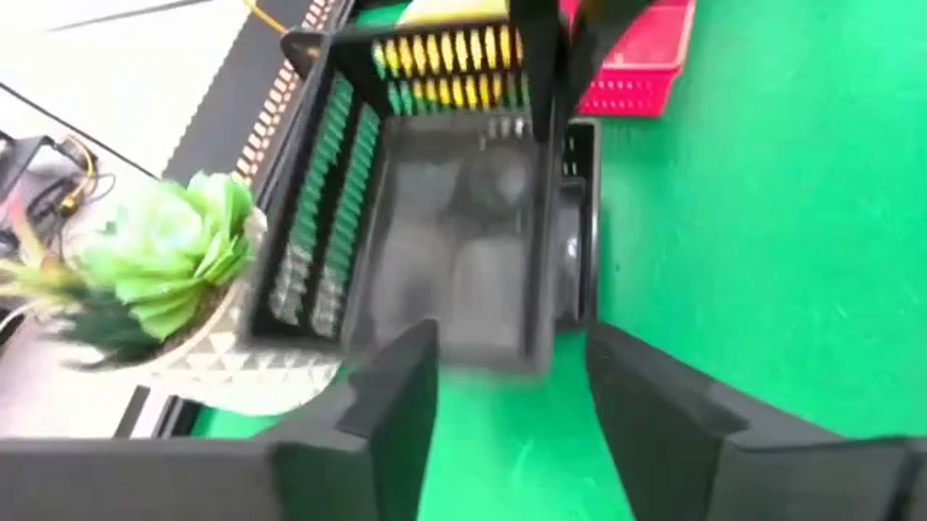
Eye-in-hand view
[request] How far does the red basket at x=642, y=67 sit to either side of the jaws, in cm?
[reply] The sideways correction needed to align the end effector with the red basket at x=642, y=67 is 11.5 centimeters to the right.
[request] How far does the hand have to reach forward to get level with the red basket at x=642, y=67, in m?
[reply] Depth-wise, along the approach, the red basket at x=642, y=67 lies in front of the fingers by 0.270 meters.
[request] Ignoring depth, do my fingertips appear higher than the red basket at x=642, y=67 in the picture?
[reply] No.
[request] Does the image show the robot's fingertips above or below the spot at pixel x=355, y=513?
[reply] In the image, the robot's fingertips are above the spot at pixel x=355, y=513.
